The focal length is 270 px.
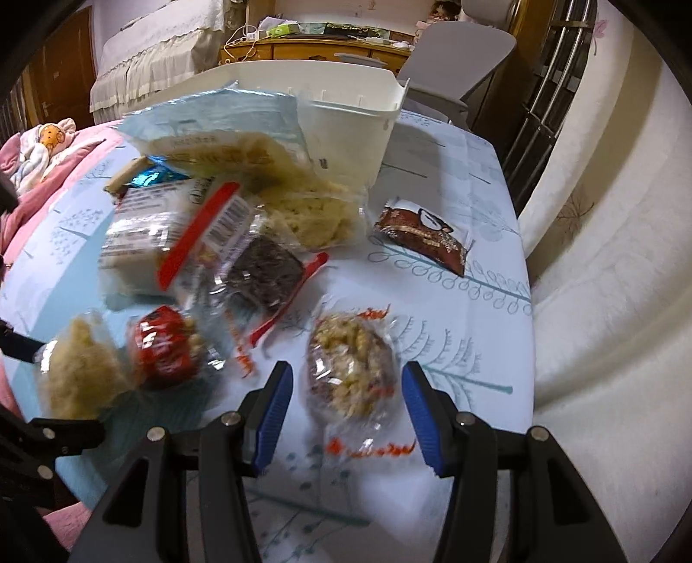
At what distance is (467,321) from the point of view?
167 millimetres

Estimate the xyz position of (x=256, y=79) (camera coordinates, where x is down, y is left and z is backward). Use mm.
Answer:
(-356, 148, -305)

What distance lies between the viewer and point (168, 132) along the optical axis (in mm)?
118

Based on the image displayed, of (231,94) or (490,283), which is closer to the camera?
(231,94)

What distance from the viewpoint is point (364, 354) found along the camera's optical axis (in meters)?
0.12

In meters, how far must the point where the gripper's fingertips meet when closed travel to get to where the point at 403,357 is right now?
0.04

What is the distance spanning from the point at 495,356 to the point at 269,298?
14.8 centimetres

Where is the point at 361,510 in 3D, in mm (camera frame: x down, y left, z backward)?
(107, -7, -102)

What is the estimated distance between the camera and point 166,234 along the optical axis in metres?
0.12

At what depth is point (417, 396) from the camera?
0.301ft

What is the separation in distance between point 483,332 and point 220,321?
16.7cm

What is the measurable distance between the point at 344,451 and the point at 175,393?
0.322ft

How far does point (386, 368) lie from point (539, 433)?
0.08 m

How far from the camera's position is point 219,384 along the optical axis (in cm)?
12.7

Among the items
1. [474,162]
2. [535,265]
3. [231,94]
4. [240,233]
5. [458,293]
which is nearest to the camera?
[231,94]

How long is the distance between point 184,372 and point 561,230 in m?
0.35

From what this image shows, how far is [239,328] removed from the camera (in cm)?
14.5

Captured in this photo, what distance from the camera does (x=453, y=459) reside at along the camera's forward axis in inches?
2.41

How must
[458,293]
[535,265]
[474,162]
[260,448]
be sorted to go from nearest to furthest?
1. [260,448]
2. [458,293]
3. [535,265]
4. [474,162]

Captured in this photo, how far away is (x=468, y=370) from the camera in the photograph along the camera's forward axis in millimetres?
149

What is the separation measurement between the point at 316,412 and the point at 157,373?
0.08m

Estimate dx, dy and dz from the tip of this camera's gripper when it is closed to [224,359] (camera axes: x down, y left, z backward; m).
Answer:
(-0.002, 0.070, -0.006)

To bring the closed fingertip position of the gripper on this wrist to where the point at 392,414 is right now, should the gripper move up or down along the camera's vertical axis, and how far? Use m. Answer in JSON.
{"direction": "down", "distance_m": 0.025}

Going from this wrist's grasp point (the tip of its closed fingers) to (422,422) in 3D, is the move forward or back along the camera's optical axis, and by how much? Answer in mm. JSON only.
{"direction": "back", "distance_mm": 45}

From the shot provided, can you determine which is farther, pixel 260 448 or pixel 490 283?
pixel 490 283

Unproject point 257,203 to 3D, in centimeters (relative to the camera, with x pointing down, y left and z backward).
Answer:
(-6.0, 5.8, -15.6)

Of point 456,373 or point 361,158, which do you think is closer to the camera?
point 456,373
